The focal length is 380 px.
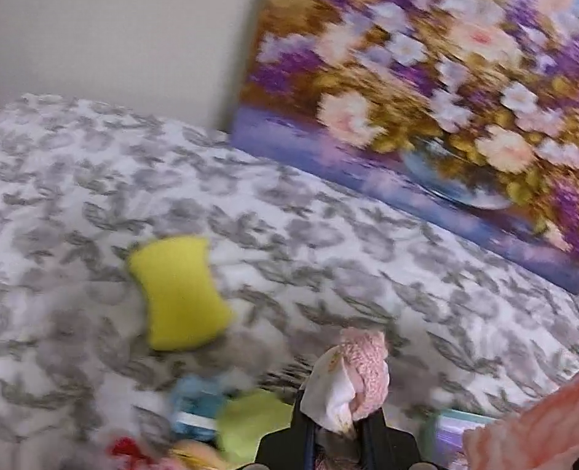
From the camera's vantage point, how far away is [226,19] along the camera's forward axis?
490 mm

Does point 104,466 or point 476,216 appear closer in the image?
point 104,466

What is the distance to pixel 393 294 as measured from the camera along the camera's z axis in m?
0.392

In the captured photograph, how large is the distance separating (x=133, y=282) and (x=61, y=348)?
3.80 inches

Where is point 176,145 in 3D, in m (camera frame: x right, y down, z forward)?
(-0.165, -0.133, 0.525)

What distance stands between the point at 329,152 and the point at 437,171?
0.481 feet

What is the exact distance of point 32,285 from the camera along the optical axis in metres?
0.324

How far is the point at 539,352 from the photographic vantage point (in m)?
0.380

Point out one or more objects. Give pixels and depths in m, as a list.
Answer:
- floral scrunchie (353,374): 0.095 m

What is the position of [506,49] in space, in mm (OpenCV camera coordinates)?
(245, -236, 359)

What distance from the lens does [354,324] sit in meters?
0.363

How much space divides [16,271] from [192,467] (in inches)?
11.28

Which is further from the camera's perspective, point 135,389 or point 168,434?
point 135,389

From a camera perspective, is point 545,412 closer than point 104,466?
Yes

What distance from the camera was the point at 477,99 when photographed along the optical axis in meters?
0.404

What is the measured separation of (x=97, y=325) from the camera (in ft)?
1.019

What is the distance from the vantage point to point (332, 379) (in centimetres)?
9.6

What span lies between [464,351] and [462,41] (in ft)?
1.191
